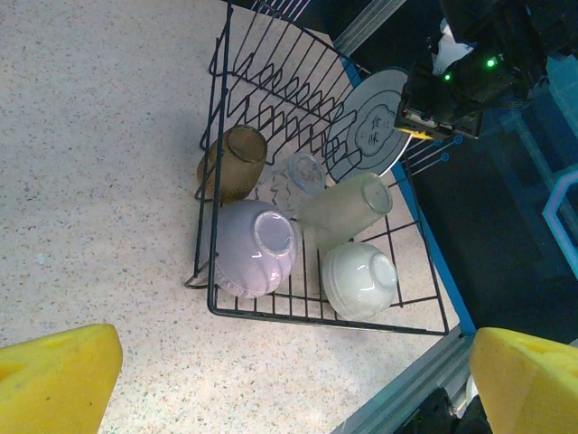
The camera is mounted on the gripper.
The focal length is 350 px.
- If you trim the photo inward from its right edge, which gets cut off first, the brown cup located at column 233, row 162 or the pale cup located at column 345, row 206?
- the pale cup
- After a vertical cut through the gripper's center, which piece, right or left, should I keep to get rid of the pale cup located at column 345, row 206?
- left
